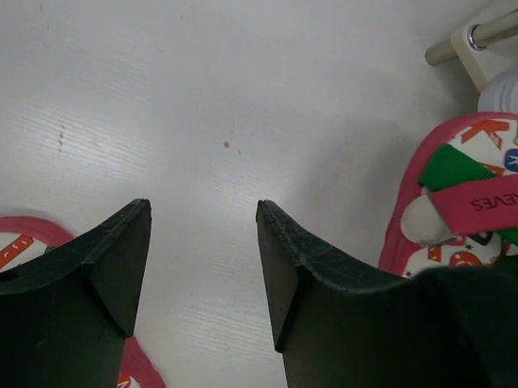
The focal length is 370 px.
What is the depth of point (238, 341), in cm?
39.3
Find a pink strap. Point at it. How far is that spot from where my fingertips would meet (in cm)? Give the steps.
Where the fingertips would meet: at (203, 206), depth ~ 14.9 cm
Pink strap: at (483, 205), depth ~ 28.2 cm
Ahead = object depth - fingertip depth = 28.2 - 14.9 = 13.3 cm
Right of the fingertips ~ 21.1 cm
Down from the fingertips ~ 1.4 cm
Total distance = sqrt(ahead**2 + right**2 + down**2) = sqrt(13.3**2 + 21.1**2 + 1.4**2) = 25.0 cm
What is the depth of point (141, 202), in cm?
14.0
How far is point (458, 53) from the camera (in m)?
0.419
